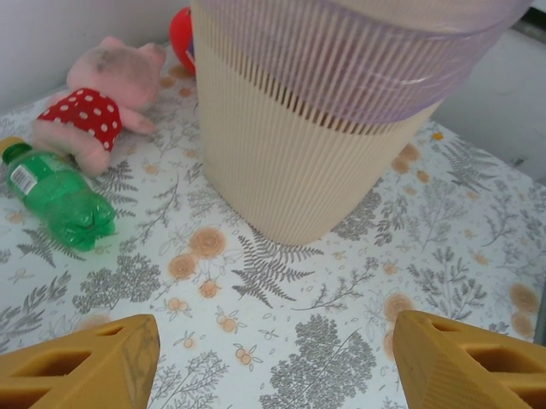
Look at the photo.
<question>Estimate how far from the lens the bin @ 299,153 is. (Unit: inches) Digits only.</question>
<answer>10.8</answer>
<question>Distance of the spot at pixel 503,198 from the lens, in inches? Digits only.</question>
<answer>21.0</answer>
<question>How far is the red dotted dress @ 103,111 from me, looking through this camera, in inches? Digits only.</question>
<answer>15.9</answer>
<question>Give me the depth of the spot at pixel 441,264. (Unit: inches) Digits only.</question>
<answer>17.2</answer>
<question>Verify: the spot at pixel 474,315 has smaller depth from the camera than the spot at pixel 430,23. Write 1 for yes and 0 for no.</question>
<answer>0</answer>
<question>The spot at pixel 357,263 and the spot at pixel 299,323: which of them is farther from the lens?</question>
<answer>spot at pixel 357,263</answer>
